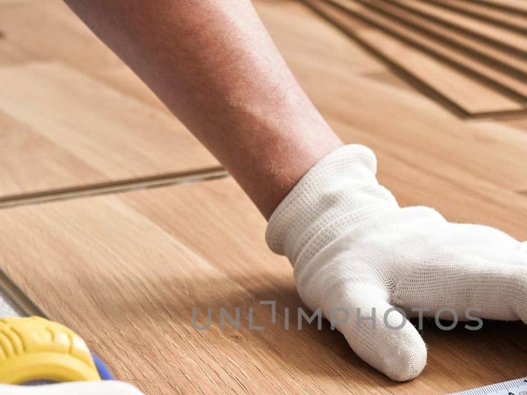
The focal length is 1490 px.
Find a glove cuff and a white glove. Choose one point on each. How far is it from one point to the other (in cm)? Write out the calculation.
Glove cuff: at (327, 203), depth ≈ 74.0 cm
White glove: at (447, 275), depth ≈ 71.2 cm
Offset across the image ≈ 6.8 cm
Depth offset = 74.0 − 71.2 = 2.8 cm
Straight-line distance = √(offset across the image² + depth offset²) = √(6.8² + 2.8²) = 7.4 cm
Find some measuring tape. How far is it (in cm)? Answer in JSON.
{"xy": [75, 361], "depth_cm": 58.4}
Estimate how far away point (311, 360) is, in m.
0.712
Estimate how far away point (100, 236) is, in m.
0.853
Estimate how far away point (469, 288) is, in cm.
71.0
